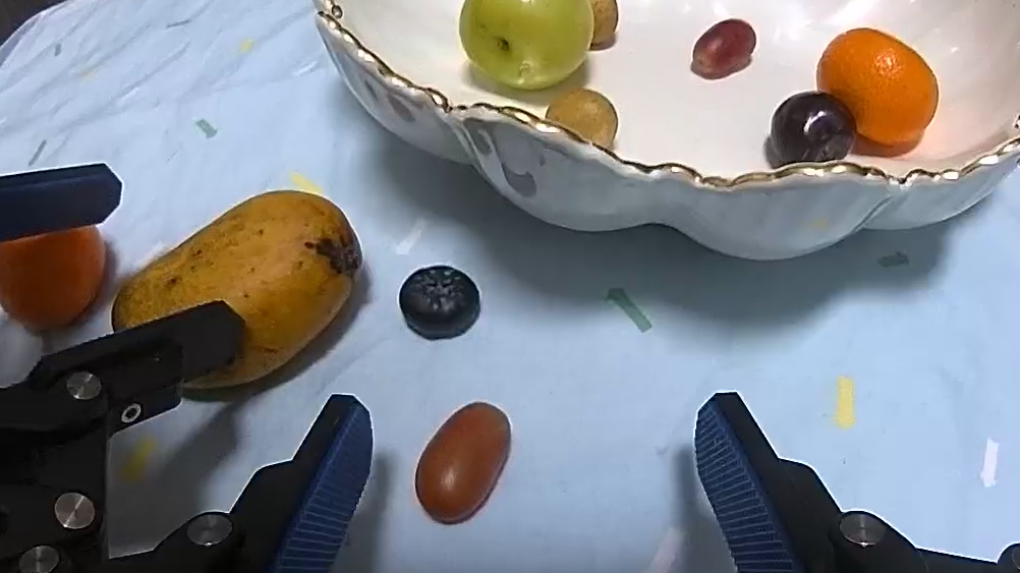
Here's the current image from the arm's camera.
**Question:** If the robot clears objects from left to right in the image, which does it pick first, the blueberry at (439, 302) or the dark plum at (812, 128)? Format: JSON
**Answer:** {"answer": "the blueberry"}

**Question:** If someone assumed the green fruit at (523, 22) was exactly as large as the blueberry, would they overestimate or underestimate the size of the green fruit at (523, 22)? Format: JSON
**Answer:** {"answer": "underestimate"}

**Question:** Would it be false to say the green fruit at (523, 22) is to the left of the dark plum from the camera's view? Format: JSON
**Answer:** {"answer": "no"}

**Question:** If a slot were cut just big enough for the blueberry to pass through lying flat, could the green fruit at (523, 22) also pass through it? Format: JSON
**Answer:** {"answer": "no"}

